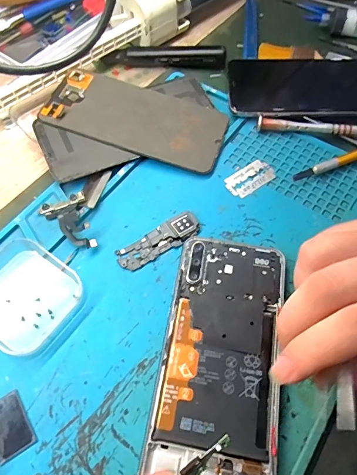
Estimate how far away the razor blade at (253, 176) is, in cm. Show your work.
Endpoints: (229, 191), (270, 165)
Real size ≈ 3.9 cm
Size in pixels = √((270 − 229)² + (191 − 165)²) = 49 px
Focal length ≈ 370 px
Depth = focal length × real size / size in pixels = 370 × 3.9 / 49 = 29.4 cm
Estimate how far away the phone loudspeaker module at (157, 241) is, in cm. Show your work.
Endpoints: (118, 264), (197, 220)
Real size ≈ 6.6 cm
Size in pixels = √((197 − 118)² + (264 − 220)²) = 90 px
Depth = focal length × real size / size in pixels = 370 × 6.6 / 90 = 27.1 cm
